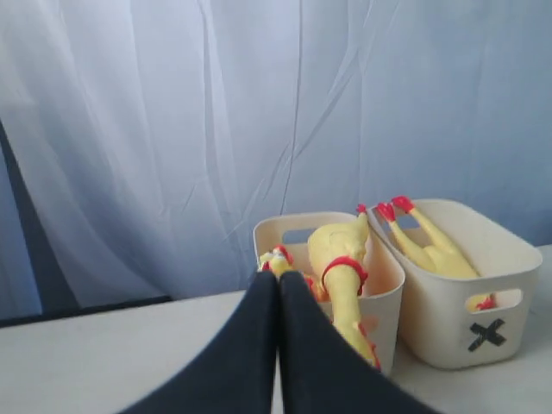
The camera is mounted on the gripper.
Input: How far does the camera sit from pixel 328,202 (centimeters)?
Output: 88.4cm
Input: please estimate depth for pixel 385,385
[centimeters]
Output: 6.7cm
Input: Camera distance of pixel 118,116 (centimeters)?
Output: 78.7cm
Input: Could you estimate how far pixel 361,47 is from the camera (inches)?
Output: 30.9in
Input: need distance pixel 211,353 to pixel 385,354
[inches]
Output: 19.9in
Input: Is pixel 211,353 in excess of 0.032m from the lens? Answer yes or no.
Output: yes
